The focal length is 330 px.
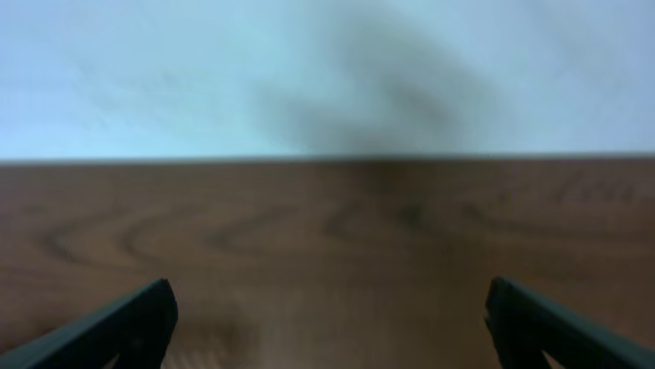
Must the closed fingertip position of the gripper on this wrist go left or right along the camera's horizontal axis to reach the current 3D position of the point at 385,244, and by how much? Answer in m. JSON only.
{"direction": "right", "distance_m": 0.070}

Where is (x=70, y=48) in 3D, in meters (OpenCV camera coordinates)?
(-0.250, -0.132, 0.324)

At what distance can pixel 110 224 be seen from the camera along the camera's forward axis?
1.274ft

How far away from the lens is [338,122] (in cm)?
38.6

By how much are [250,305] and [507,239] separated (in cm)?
29.9

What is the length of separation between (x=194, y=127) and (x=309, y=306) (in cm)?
24.2

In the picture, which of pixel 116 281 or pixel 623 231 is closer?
pixel 116 281

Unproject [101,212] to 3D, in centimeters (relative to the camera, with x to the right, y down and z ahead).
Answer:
(-26.7, 3.5, 39.4)

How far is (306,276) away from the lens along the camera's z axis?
0.365 m

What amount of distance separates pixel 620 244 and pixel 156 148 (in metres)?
0.564

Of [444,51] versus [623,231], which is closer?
[444,51]

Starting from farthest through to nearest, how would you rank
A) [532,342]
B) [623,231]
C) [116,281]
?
[623,231]
[116,281]
[532,342]

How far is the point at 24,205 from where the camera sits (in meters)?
0.398

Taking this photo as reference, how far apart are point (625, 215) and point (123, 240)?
59.3cm

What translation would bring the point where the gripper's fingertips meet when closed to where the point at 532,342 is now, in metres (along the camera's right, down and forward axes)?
(0.048, 0.002, -0.019)

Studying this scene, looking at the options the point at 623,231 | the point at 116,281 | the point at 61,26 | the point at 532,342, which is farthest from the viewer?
the point at 623,231

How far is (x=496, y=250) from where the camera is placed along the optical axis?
37.6 cm

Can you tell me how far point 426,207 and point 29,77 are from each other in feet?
1.496

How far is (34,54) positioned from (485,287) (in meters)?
0.525

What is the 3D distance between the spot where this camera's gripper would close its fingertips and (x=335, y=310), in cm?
27.5

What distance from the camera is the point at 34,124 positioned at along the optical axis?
0.383 meters

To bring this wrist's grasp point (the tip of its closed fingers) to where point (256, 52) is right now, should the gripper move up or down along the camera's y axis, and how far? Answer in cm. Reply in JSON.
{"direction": "up", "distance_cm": 16.4}

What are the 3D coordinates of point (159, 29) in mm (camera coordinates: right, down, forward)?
(-157, -145, 312)

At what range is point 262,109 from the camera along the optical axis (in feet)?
1.223

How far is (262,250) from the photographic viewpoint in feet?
1.236

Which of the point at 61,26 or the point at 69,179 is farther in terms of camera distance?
the point at 69,179

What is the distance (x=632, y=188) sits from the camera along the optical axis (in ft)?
1.339
